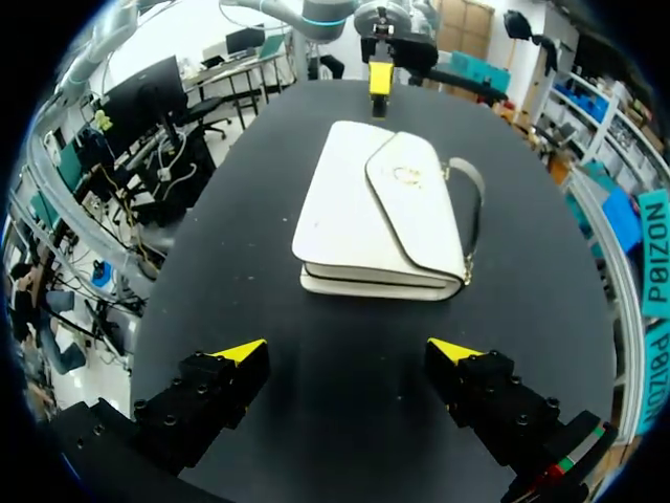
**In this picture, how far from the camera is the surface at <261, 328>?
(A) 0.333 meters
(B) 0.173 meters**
B

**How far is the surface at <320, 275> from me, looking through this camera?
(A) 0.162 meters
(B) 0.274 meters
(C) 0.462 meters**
A

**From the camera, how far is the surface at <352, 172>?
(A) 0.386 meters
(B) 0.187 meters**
B

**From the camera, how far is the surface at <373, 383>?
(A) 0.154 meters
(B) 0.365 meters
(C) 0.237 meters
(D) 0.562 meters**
A

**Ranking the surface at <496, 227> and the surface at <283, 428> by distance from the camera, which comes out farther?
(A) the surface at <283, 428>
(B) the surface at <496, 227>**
B

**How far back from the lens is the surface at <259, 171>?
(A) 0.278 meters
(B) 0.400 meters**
A

